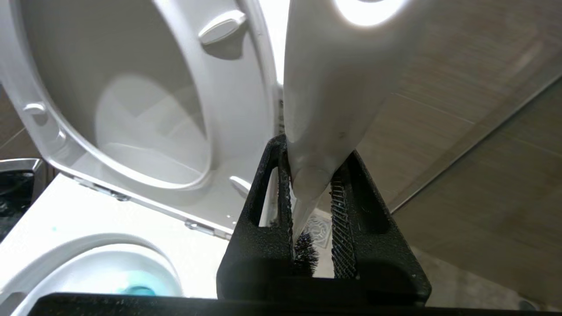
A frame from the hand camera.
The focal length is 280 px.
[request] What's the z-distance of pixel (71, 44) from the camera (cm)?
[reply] approx. 31.1 cm
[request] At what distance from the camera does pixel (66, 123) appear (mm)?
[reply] approx. 378 mm
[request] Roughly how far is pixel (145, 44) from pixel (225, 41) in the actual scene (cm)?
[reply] approx. 10.5 cm
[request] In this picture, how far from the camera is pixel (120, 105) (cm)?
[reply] approx. 36.9 cm
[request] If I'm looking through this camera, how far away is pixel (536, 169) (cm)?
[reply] approx. 53.0 cm
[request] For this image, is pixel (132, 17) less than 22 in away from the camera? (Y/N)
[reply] Y
